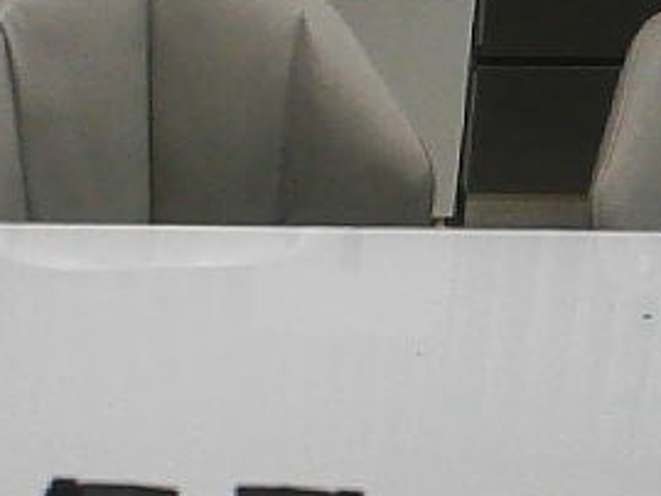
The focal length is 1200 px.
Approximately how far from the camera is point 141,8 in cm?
118.0

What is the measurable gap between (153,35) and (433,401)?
0.654 metres

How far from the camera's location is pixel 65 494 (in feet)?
0.356

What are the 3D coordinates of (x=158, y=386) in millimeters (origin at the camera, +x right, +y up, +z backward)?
(-92, -75, -639)

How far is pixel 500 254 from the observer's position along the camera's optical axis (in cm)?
88.3

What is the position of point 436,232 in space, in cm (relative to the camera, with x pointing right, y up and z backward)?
(8.0, 1.2, -93.0)

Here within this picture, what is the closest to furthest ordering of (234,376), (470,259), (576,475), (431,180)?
(576,475) → (234,376) → (470,259) → (431,180)

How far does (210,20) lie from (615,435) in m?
0.695

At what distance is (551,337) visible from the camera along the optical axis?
2.411ft

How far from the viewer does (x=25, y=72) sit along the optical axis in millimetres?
1114

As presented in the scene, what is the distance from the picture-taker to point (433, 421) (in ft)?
2.021

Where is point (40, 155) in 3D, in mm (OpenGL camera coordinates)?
(-274, 88, -1123)

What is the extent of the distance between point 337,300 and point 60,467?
275 millimetres

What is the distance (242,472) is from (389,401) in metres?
0.114

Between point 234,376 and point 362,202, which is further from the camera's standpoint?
point 362,202

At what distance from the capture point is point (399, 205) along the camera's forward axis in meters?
1.107

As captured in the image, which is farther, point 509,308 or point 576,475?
point 509,308

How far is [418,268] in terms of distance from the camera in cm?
84.6

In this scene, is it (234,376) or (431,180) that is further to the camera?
(431,180)

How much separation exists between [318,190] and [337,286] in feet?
1.144

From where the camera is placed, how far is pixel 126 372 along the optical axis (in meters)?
0.654

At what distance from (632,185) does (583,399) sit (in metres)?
0.437

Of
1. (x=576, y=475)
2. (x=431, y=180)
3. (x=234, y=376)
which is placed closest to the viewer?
(x=576, y=475)
